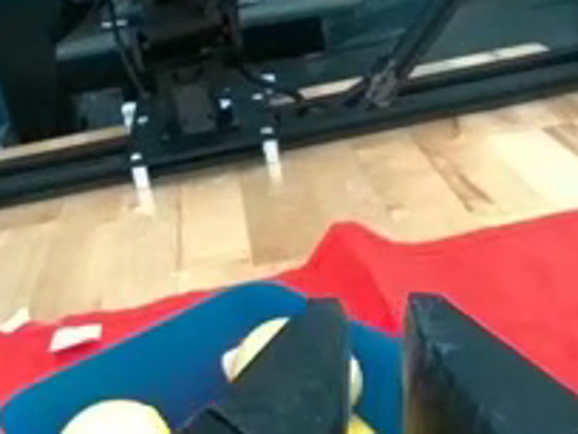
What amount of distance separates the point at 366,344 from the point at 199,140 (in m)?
0.433

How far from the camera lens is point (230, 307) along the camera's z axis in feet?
1.299

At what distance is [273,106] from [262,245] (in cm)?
21.6

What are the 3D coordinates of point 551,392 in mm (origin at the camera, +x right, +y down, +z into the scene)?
(22, 15, 77)

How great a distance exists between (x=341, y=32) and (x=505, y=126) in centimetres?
36.7

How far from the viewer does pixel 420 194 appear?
633mm

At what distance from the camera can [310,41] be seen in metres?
1.037

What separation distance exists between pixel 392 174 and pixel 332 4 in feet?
1.338

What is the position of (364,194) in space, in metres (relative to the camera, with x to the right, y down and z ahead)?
(0.053, -0.017, 0.651)

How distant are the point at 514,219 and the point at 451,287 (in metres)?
0.093

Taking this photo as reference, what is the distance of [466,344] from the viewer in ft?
0.290

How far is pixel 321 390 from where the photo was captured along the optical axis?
0.257 ft

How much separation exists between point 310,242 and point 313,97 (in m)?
0.240

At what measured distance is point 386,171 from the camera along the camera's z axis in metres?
0.678

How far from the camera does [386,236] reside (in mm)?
579

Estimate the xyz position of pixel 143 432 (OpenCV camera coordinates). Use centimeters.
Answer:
(-5.2, 7.7, 33.1)

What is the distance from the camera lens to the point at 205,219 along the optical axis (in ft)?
2.154

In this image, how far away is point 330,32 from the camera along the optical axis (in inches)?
41.07
